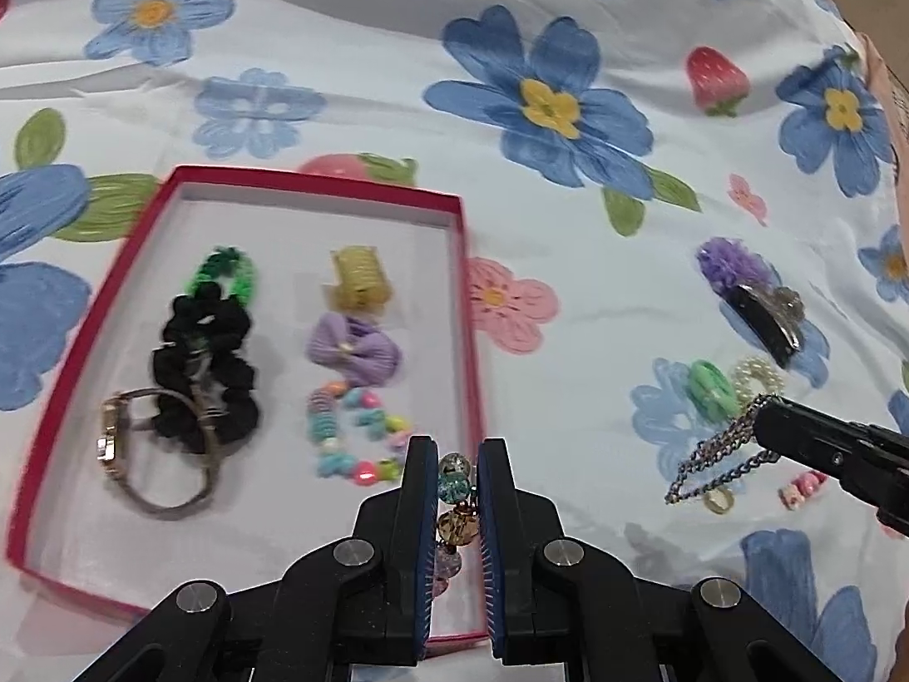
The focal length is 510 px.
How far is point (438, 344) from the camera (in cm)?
30.3
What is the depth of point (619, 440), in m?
0.296
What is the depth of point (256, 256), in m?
0.313
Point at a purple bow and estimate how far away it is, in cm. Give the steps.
Pixel: (346, 344)
Edge pixels: (314, 326), (393, 372)
Size in the image = sqrt((393 - 314)**2 + (372 - 326)**2) = 91 px
Real size ~ 5.1 cm
Depth = focal length * real size / size in the image = 510 * 5.1 / 91 = 28.6 cm
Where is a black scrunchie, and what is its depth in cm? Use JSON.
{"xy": [212, 326], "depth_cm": 23.5}
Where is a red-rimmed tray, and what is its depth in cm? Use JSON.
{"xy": [78, 536], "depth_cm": 17.2}
